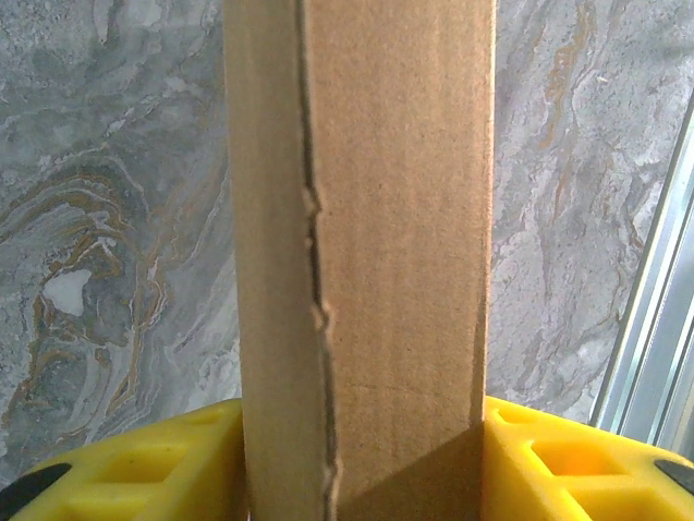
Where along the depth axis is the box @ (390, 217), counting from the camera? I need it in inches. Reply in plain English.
In this image, the depth of the box @ (390, 217) is roughly 2.4 inches.
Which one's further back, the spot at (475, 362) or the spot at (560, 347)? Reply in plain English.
For the spot at (475, 362) versus the spot at (560, 347), the deeper object is the spot at (560, 347).
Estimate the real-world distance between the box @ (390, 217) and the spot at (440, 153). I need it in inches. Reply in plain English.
Measured in 3D, the distance from the box @ (390, 217) to the spot at (440, 153) is 0.5 inches.
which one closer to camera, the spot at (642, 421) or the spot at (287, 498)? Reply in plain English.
Between the spot at (642, 421) and the spot at (287, 498), the lens is nearest to the spot at (287, 498).
